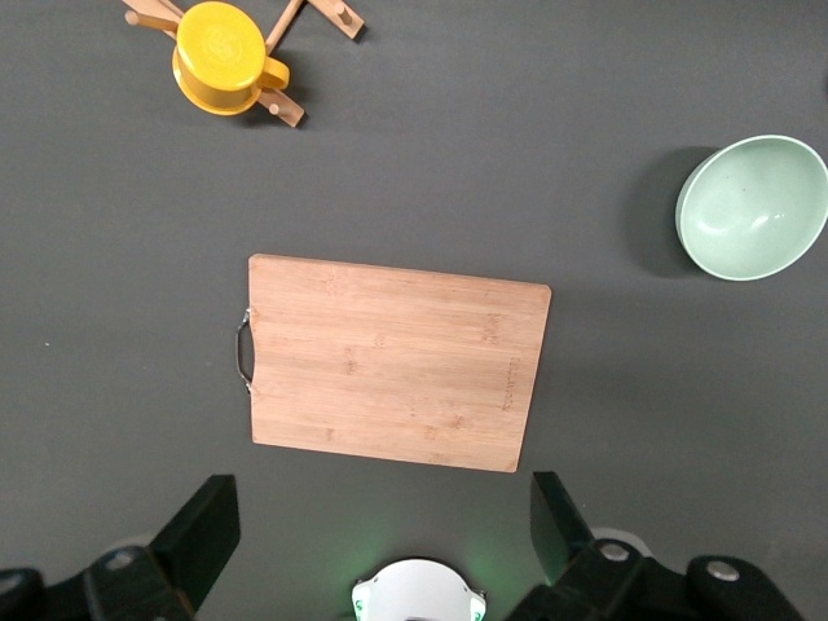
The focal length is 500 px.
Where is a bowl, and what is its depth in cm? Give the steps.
Position in the image: (752, 212)
Edge pixels: (751, 139), (751, 278)
Apparent span = 278 - 139 = 139 px
Physical span ~ 13.2 cm
Distance from the camera = focal length * physical span / apparent span = 500 * 13.2 / 139 = 47.5 cm
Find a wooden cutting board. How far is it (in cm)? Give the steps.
Position in the image: (386, 362)
Edge pixels: (254, 348), (533, 379)
Apparent span = sqrt((533 - 254)**2 + (379 - 348)**2) = 281 px
Physical span ~ 32.4 cm
Distance from the camera = focal length * physical span / apparent span = 500 * 32.4 / 281 = 57.7 cm
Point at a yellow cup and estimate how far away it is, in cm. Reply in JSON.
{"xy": [223, 65], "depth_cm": 39.8}
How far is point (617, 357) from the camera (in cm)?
57.4
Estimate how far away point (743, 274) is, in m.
0.492
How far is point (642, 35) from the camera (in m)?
0.470
